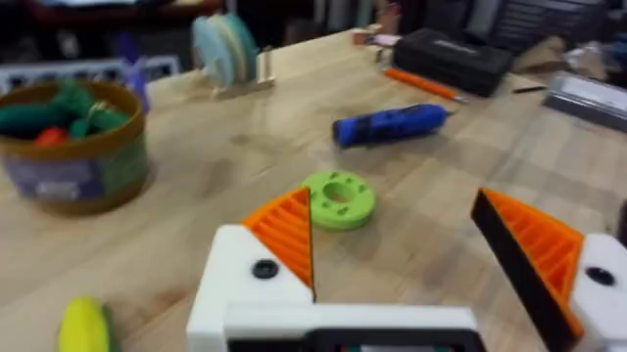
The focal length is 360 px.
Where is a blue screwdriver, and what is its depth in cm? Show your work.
Position in the image: (393, 124)
Edge pixels: (387, 109), (393, 140)
Size in pixels = √((393 - 387)² + (140 - 109)²) = 32 px
Real size ≈ 4.8 cm
Distance = focal length × real size / size in pixels = 360 × 4.8 / 32 = 54.0 cm
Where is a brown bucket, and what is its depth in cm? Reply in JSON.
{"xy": [72, 160], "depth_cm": 32.6}
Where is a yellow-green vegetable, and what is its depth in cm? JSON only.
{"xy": [84, 328], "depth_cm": 25.3}
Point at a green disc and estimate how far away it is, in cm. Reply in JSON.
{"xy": [337, 198], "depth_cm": 43.6}
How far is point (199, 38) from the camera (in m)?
0.59
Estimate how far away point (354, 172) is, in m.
0.49
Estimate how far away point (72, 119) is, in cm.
39.4
